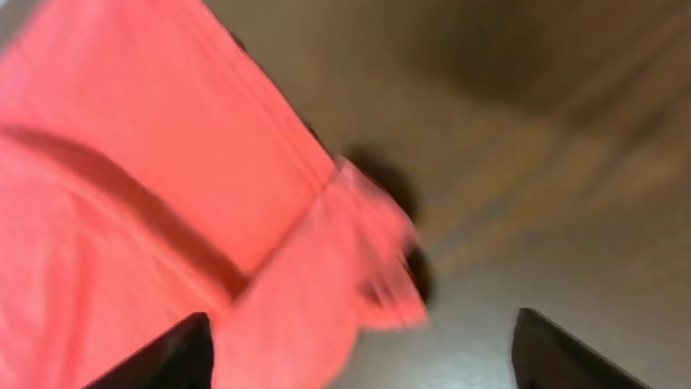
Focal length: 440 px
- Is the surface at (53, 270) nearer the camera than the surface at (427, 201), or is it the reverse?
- The surface at (427, 201).
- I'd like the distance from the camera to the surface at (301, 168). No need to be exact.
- Approx. 25 cm.
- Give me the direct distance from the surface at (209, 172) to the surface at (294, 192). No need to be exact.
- Approx. 6 cm.
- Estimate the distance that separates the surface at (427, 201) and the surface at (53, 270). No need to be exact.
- Approx. 30 cm.
